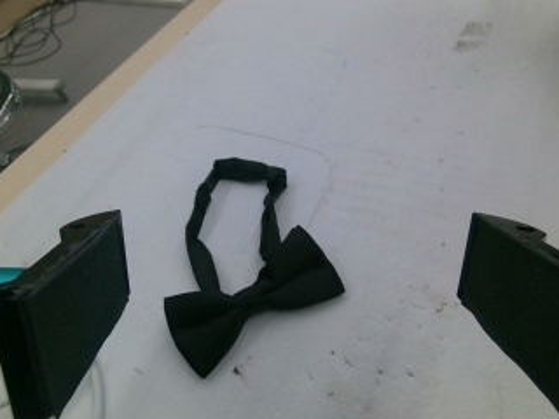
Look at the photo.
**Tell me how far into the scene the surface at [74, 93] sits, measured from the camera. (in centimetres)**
The camera is 159.7 centimetres from the surface at [74, 93].

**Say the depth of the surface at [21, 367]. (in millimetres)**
It's about 57 millimetres away.

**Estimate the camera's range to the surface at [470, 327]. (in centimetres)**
Close to 20.3 centimetres.

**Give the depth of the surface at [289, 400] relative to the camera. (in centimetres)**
Maybe 19.2 centimetres.

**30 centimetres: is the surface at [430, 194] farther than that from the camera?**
No.

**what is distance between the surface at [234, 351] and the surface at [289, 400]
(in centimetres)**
It's about 3.9 centimetres.

